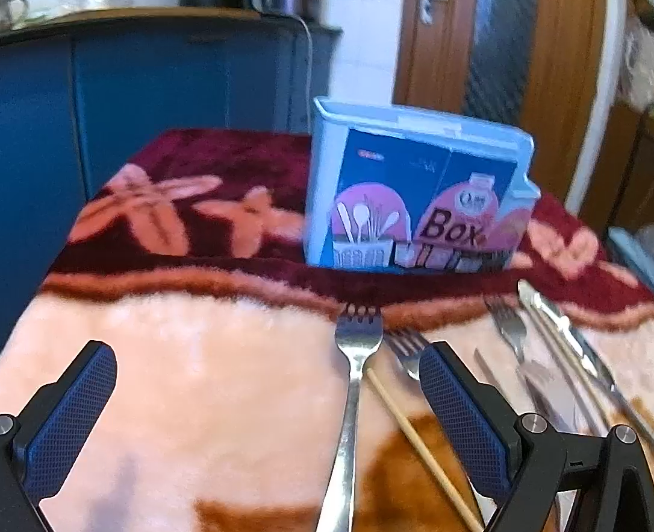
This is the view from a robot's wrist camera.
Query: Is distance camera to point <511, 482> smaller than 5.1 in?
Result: yes
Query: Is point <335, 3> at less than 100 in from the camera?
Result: yes
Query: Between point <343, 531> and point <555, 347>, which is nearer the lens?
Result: point <343, 531>
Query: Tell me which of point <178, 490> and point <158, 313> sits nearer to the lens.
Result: point <178, 490>
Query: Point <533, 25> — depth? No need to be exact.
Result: 43 in
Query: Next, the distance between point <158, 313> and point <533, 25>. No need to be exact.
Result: 64 in
